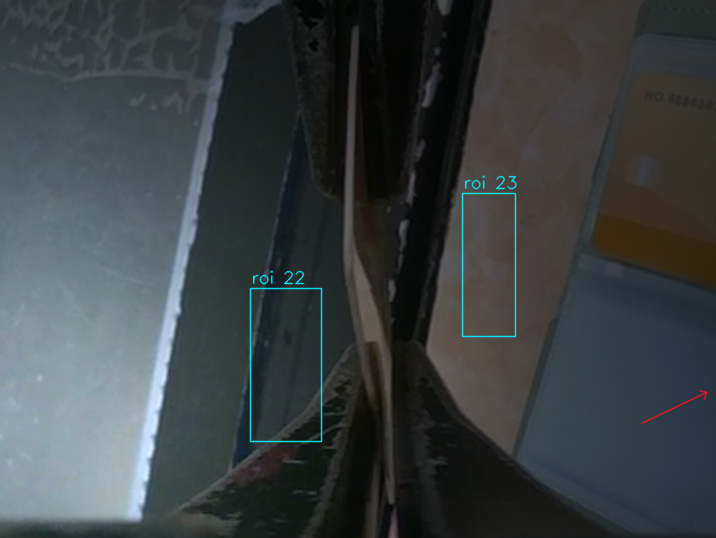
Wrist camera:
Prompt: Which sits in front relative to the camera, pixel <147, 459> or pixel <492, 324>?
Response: pixel <492, 324>

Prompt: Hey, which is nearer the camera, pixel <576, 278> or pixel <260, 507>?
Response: pixel <260, 507>

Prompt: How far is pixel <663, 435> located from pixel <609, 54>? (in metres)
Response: ~0.117 m

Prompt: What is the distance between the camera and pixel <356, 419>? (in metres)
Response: ~0.110 m

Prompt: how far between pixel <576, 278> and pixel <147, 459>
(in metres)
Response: ~0.226 m

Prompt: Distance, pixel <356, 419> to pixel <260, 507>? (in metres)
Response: ~0.030 m

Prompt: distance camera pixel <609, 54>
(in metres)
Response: ~0.262 m

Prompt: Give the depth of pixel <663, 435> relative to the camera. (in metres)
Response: ~0.231 m

